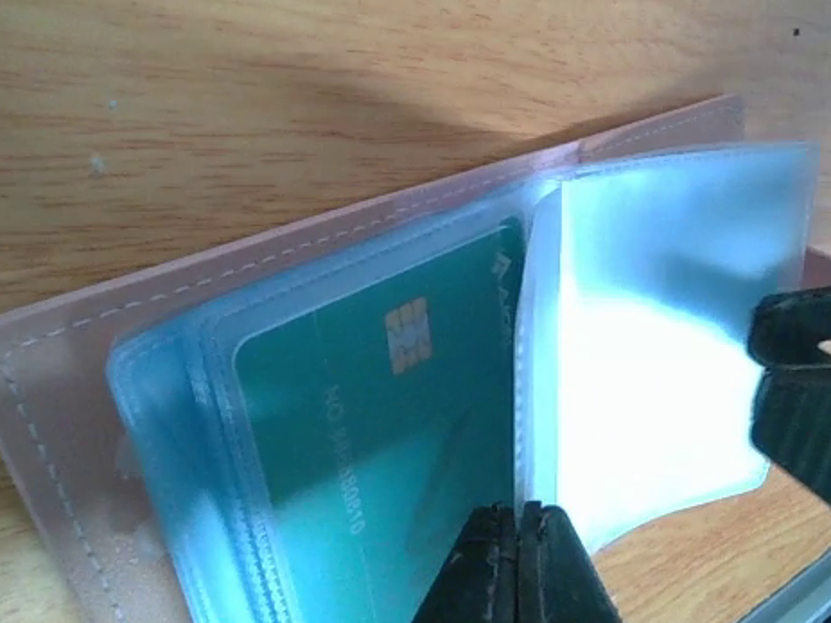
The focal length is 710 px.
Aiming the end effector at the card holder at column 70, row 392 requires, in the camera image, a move up.
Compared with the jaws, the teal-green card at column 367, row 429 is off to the left.
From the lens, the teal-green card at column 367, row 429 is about 0.11 meters away.
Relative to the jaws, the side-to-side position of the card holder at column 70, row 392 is 0.06 meters to the left.
